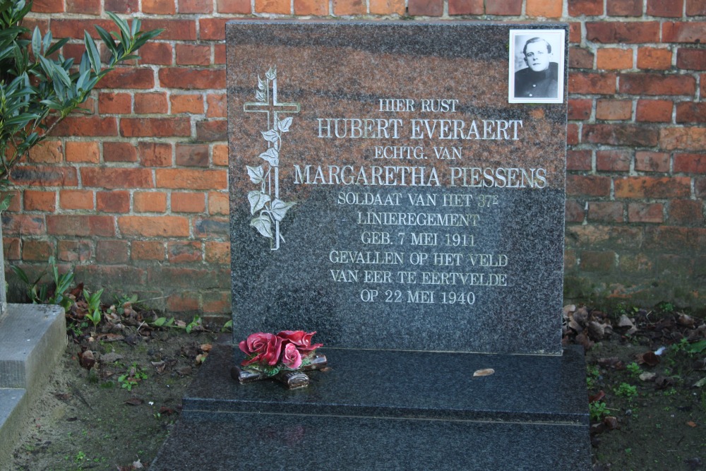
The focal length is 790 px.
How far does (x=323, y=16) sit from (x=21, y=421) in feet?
6.58

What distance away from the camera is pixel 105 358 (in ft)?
10.7

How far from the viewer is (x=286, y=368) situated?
2.63m

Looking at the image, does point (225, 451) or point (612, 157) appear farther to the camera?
point (612, 157)

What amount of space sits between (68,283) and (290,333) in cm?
135

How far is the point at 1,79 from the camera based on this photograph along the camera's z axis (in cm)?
345

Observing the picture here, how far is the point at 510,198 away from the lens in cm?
283

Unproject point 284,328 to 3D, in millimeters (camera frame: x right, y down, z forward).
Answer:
(-256, 345, 2955)

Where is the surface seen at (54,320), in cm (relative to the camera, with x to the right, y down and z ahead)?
(-119, 34, 316)

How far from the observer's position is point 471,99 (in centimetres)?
280

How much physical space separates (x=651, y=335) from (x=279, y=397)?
177 centimetres

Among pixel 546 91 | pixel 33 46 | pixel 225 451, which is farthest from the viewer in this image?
pixel 33 46

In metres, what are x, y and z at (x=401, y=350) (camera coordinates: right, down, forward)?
(0.18, 0.43, 2.95)

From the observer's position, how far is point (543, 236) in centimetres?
283

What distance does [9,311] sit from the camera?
10.5ft

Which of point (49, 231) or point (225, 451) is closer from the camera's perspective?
point (225, 451)

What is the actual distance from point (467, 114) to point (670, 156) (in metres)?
1.15

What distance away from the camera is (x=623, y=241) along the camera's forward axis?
3506mm

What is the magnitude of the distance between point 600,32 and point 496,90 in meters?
0.86

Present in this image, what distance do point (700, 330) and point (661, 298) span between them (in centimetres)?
24

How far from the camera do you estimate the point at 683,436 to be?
2779 mm

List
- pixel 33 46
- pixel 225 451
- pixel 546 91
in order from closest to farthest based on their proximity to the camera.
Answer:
1. pixel 225 451
2. pixel 546 91
3. pixel 33 46

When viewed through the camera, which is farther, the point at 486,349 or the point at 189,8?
the point at 189,8
